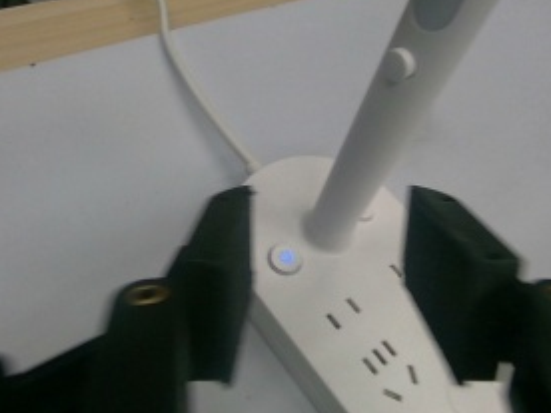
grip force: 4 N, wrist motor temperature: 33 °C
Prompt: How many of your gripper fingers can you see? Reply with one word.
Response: Two

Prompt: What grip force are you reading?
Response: 4 N

Prompt: Say the depth of the lit blue button near column 286, row 258.
Response: 0.205 m.

Prompt: Estimate the real-world distance between point column 142, row 234 and the lit blue button near column 286, row 258.
Response: 0.083 m.

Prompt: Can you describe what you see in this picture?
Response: My two dark gripper fingers are on either side of a white power strip with a lit blue button and an upright white post, on a pale surface.

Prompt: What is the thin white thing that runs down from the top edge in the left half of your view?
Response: A white cable

